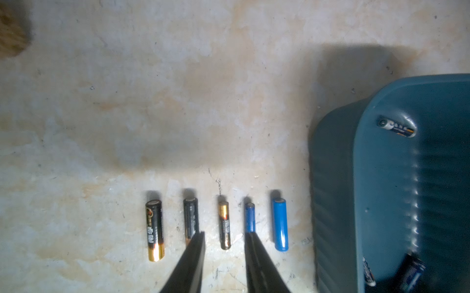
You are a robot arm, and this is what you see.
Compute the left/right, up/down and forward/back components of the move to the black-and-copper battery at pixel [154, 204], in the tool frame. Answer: 0.067 metres to the left, 0.021 metres down, 0.046 metres forward
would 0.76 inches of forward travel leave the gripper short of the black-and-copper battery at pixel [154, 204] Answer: yes
